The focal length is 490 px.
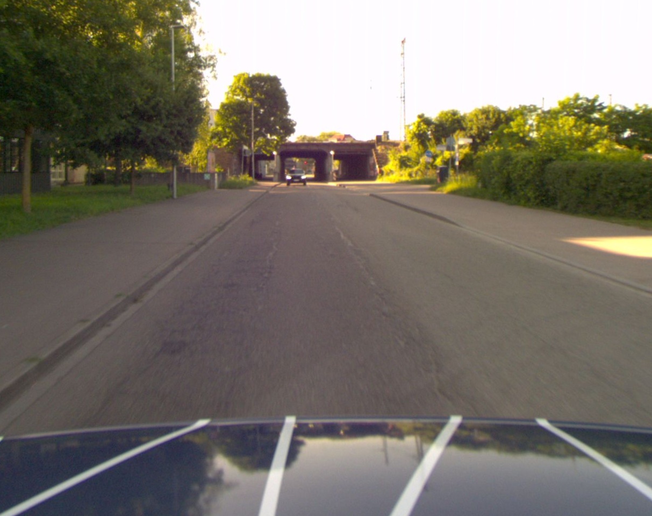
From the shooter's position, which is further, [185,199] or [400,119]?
[400,119]

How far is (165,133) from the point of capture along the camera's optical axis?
19485mm

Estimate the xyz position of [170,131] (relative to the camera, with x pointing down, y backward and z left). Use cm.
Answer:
(-511, -1893, 642)

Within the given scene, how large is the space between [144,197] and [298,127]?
36.7 m

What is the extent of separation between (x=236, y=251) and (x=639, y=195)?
1146 centimetres

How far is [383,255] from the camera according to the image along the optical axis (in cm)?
987

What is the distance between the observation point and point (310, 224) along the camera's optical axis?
15167 millimetres

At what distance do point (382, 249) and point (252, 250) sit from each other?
2.75 m

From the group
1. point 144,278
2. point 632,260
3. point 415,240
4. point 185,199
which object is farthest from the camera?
point 185,199

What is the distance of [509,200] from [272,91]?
35.2m

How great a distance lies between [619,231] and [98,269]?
12687 mm

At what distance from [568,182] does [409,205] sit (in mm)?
7218

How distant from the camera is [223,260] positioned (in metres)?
9.36

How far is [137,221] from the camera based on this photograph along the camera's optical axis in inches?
564

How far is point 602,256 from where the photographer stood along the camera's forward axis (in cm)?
1015

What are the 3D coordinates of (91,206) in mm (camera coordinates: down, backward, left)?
(-1660, -15573, 7822)

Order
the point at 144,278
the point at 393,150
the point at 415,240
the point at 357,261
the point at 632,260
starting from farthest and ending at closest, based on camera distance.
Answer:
the point at 393,150 → the point at 415,240 → the point at 632,260 → the point at 357,261 → the point at 144,278

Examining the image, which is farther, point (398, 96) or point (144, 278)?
point (398, 96)

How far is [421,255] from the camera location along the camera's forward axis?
10.1 m

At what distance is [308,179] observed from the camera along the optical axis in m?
48.5

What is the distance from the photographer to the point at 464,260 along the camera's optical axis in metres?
9.70

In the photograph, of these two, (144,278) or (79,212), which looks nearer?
(144,278)

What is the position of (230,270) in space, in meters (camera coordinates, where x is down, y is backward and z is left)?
(0.19, -8.35, 1.67)
